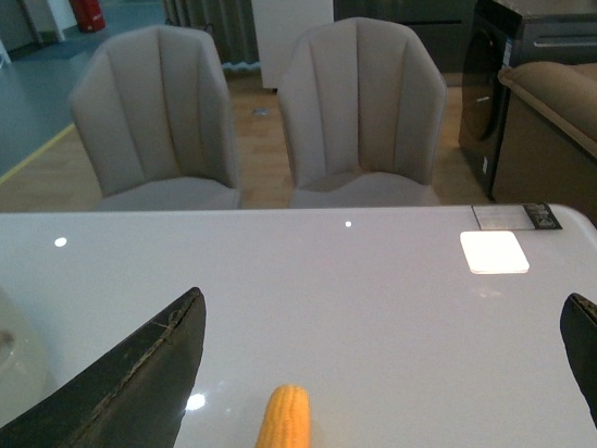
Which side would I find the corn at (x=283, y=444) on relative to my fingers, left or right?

Left, that's it.

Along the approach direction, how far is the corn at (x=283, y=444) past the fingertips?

Something like 136 millimeters.

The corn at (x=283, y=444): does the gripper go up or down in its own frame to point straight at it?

It's down.

